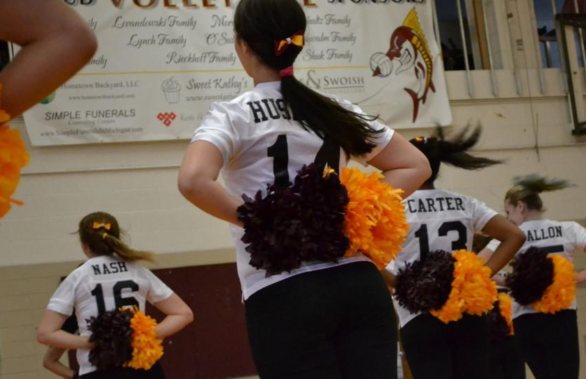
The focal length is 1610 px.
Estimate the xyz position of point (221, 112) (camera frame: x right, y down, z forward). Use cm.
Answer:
(-19, -21, 439)

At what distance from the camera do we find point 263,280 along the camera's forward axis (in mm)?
4251

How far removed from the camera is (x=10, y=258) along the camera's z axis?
50.9 feet

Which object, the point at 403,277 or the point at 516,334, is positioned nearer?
the point at 403,277

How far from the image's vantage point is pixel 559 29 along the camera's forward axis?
19.8 m

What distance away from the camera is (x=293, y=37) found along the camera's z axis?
178 inches

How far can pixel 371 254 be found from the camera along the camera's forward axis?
437 centimetres

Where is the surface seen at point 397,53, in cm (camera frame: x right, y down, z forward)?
(119, -155, 1841)

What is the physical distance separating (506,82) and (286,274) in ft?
51.3

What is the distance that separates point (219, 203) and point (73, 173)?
12143 mm

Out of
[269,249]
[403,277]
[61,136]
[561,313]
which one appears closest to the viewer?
[269,249]

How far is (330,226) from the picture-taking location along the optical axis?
426 cm

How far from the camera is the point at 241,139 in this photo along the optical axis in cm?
436

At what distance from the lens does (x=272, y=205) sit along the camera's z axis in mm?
4206

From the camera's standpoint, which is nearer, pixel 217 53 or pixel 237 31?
pixel 237 31

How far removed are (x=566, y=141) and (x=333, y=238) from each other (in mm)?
15870

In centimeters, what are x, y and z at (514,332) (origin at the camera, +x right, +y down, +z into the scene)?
(156, 101, 1136)

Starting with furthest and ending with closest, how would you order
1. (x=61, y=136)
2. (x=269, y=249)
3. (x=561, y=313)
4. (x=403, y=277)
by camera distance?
(x=61, y=136) > (x=561, y=313) > (x=403, y=277) > (x=269, y=249)

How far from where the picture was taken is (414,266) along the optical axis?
8.25m

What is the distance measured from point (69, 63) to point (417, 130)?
52.0ft

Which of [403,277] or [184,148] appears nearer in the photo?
[403,277]

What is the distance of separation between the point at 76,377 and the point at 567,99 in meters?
11.2

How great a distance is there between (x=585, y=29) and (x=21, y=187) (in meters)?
7.86
